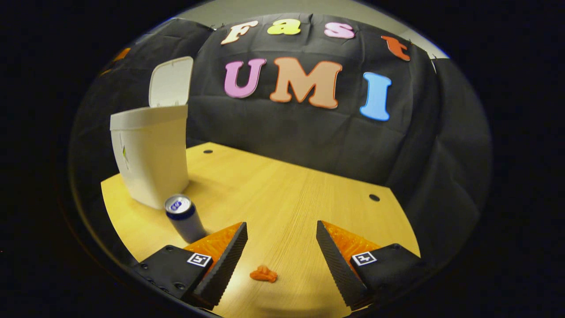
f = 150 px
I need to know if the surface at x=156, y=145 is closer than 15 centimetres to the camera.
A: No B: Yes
A

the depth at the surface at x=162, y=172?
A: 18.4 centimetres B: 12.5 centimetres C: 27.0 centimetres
C

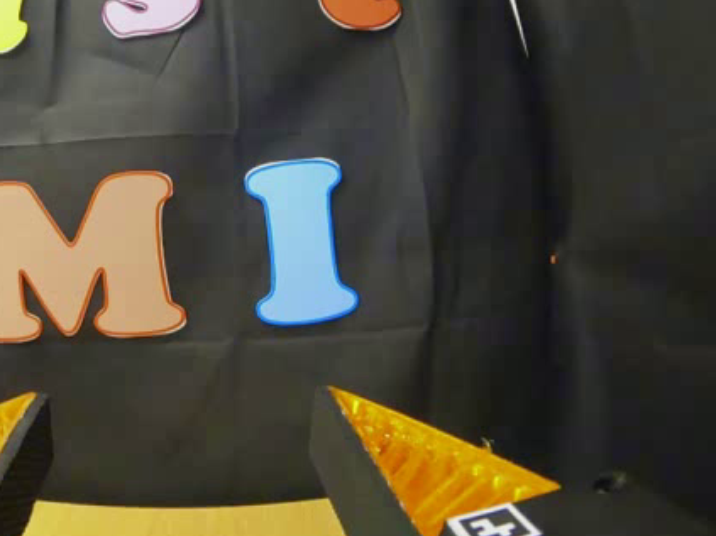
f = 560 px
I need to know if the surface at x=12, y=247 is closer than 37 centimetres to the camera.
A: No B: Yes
A

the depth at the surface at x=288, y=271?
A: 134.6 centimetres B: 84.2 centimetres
B

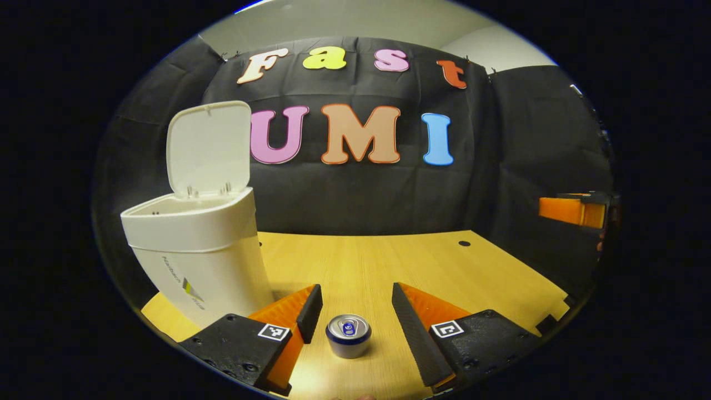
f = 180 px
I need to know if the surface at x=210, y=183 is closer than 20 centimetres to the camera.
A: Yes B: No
B

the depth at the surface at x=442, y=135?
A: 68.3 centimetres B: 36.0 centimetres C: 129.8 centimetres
A

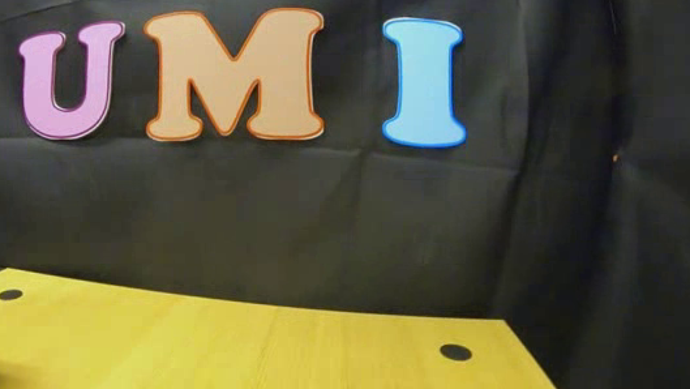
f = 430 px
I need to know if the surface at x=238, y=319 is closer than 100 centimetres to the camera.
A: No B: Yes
B

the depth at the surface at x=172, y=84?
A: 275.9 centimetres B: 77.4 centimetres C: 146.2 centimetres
B

